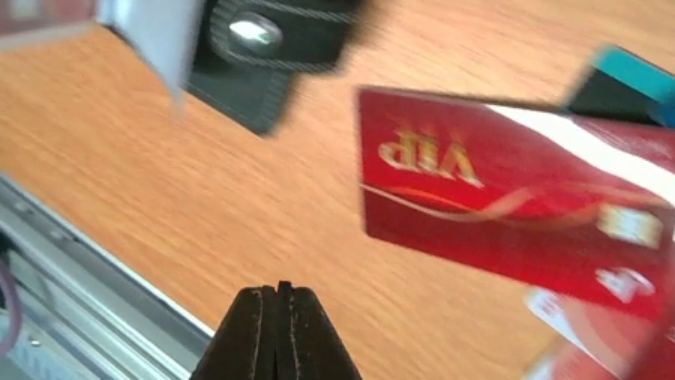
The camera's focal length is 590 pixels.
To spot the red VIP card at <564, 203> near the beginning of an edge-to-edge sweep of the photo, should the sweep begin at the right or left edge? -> right
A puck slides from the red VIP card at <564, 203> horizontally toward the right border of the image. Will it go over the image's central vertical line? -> no
